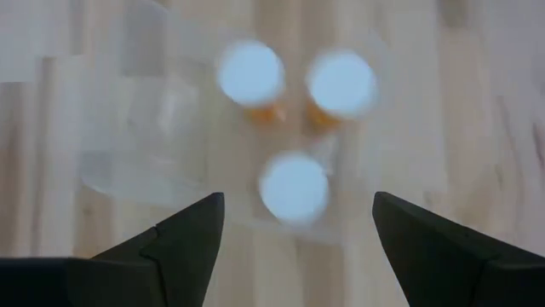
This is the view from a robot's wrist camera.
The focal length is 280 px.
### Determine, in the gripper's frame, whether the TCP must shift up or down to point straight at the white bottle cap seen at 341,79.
up

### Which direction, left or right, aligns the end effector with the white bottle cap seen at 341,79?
right

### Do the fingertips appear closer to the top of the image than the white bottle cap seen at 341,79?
no

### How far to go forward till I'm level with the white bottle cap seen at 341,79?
10.1 cm

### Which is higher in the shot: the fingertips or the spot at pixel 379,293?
the fingertips

